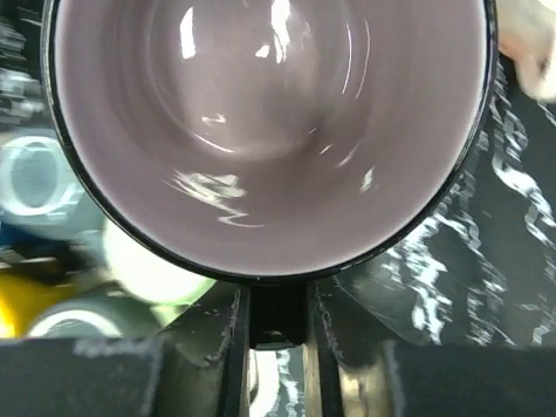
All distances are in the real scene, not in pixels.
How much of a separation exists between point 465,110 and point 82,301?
27.1cm

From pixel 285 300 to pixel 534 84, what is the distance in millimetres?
253

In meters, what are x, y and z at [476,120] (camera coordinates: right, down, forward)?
(0.042, -0.018, 0.094)

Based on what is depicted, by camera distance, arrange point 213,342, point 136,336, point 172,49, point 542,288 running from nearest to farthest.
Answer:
point 213,342 < point 172,49 < point 136,336 < point 542,288

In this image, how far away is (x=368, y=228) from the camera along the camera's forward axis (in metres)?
0.099

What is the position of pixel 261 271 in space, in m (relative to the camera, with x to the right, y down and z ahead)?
(-0.003, 0.013, 0.098)

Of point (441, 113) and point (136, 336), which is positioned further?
point (136, 336)

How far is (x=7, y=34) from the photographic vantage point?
39.8 cm

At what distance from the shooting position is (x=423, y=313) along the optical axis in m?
0.348

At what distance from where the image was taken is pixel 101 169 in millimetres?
97

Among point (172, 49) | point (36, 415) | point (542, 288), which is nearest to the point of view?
point (36, 415)

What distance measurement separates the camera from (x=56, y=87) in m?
0.091

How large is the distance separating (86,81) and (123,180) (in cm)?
2.2

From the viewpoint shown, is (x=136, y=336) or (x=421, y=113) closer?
(x=421, y=113)

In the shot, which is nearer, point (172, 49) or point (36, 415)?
point (36, 415)

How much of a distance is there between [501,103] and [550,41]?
73mm

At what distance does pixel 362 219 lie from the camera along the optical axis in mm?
102

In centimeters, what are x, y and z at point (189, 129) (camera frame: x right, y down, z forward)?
(-2.4, -2.2, 12.6)

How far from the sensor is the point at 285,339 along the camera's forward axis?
118mm

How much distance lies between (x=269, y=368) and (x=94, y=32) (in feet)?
1.002

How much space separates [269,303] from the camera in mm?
115

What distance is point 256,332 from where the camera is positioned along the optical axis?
0.118 metres
